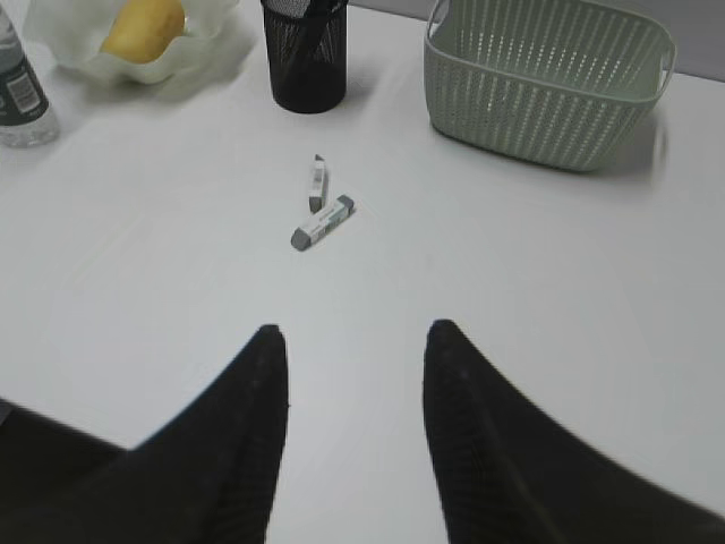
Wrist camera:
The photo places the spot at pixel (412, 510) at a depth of 32.6 cm.
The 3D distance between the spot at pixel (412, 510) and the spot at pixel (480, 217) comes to 23.9 cm.
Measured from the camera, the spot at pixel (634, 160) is 51.2 cm away.
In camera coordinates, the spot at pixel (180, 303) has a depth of 41.0 cm.
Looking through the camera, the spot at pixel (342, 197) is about 46.3 cm away.
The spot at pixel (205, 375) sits 37.5 cm from the camera.
